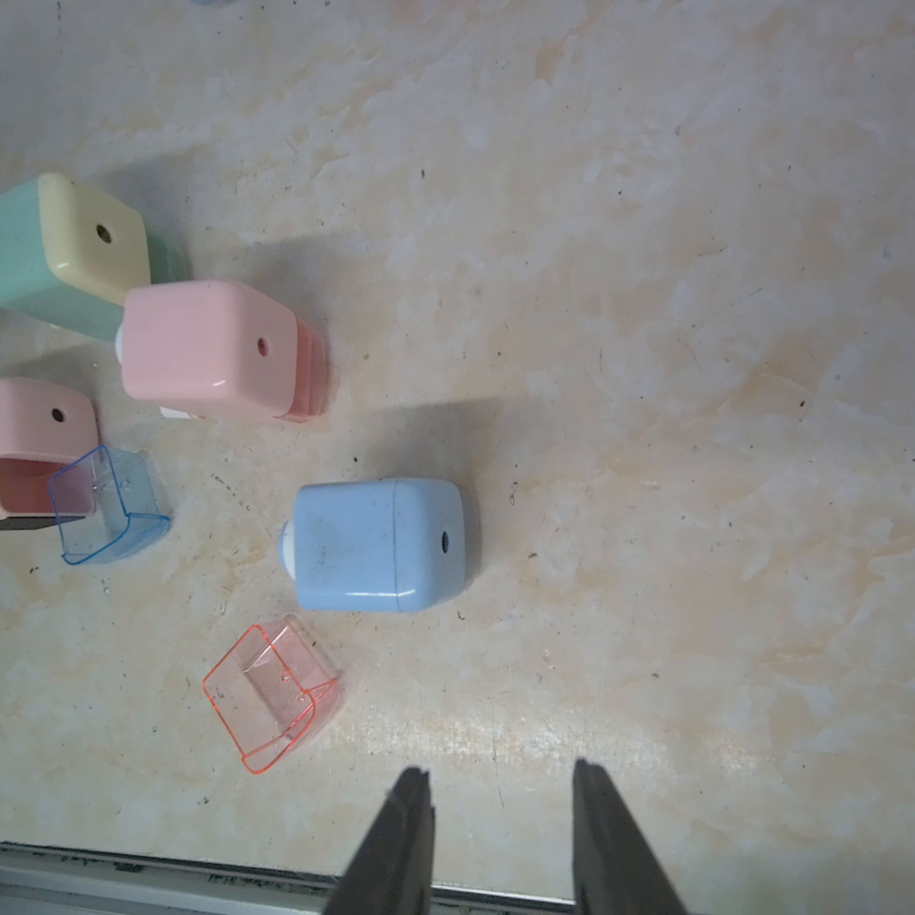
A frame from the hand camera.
> Are the jaws nearer the empty pink sharpener or the orange tray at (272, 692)?
the orange tray
